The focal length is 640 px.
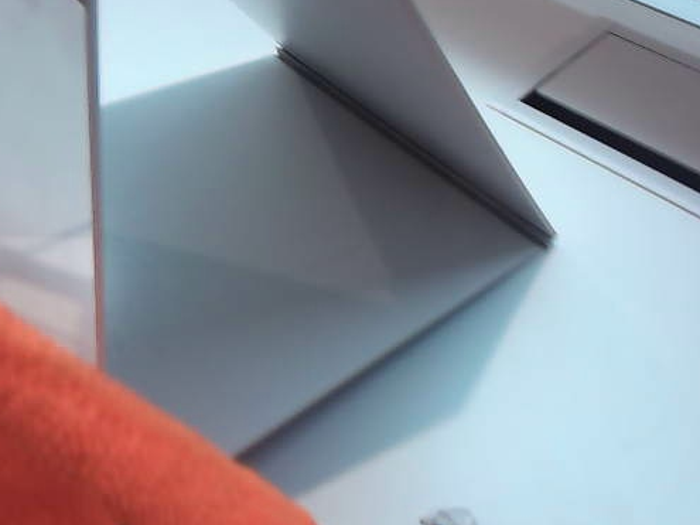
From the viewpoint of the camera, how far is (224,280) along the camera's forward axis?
0.261 metres

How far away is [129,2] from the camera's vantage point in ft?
1.370

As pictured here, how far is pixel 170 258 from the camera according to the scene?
26.9cm

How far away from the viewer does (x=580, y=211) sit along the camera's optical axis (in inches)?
11.77

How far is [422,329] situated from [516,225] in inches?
2.82

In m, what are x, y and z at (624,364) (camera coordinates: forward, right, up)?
(0.246, 0.105, -0.039)

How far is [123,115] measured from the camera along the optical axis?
0.330 meters

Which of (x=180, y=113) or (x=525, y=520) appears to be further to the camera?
(x=180, y=113)

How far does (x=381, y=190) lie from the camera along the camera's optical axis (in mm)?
299

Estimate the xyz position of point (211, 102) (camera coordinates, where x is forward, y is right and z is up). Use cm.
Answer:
(34.1, -7.3, 8.4)

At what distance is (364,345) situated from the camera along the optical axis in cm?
23.7

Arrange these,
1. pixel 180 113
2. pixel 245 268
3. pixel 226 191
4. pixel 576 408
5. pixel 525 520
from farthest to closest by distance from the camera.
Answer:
pixel 180 113 > pixel 226 191 > pixel 245 268 > pixel 576 408 > pixel 525 520

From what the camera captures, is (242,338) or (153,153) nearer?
(242,338)

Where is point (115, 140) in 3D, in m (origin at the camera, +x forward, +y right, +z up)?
(0.317, -0.114, 0.059)

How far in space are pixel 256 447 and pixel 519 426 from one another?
9.4 cm

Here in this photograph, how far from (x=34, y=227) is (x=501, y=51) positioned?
0.269 metres

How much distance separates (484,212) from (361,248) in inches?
2.39

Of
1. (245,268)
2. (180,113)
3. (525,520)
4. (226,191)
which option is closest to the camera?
(525,520)

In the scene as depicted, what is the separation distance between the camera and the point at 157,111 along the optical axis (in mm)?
334

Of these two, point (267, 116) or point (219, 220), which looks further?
point (267, 116)

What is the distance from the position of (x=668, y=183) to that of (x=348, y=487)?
0.211m

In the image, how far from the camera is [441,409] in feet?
0.768

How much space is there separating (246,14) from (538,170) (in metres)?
0.210
